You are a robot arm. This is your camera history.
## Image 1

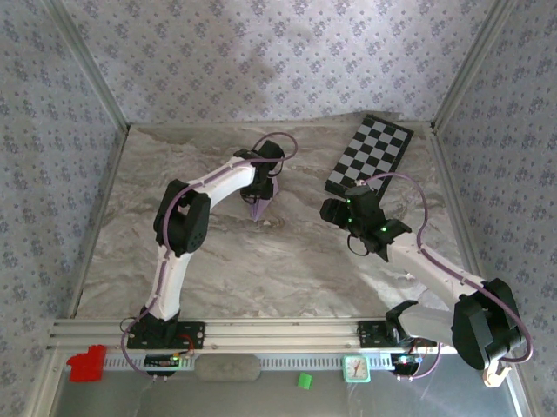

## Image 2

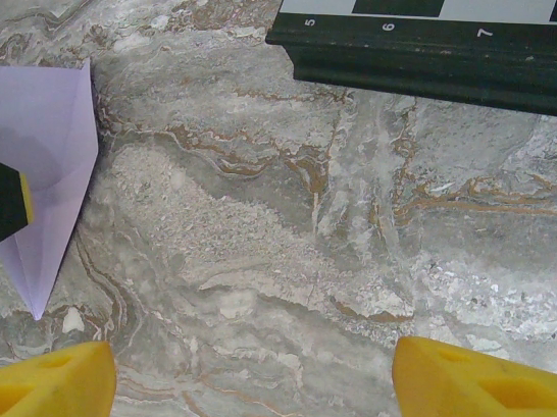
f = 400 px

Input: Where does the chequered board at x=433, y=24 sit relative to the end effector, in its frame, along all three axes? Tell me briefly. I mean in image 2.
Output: 7.8cm right, 7.1cm up and 11.7cm forward, gripper frame.
